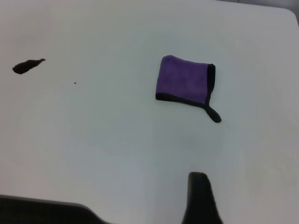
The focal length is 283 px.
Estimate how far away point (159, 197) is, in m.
0.468
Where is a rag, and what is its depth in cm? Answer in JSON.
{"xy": [184, 81], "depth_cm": 58.7}
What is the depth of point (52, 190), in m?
0.467
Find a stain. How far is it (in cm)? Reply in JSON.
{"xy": [28, 65], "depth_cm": 61.1}
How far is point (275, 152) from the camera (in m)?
0.522
